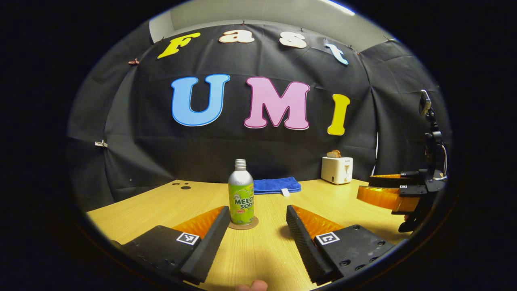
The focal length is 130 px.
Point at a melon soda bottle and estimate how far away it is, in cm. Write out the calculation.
Location: (240, 192)
Opposite edges: (228, 192), (253, 191)
Size in pixels = sqrt((253 - 228)^2 + (192 - 191)^2) = 25 px
Real size: about 5.5 cm
Depth = focal length * real size / size in pixels = 130 * 5.5 / 25 = 28.6 cm
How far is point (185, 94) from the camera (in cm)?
51.3
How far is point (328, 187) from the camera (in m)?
0.54
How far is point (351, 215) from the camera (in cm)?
25.6
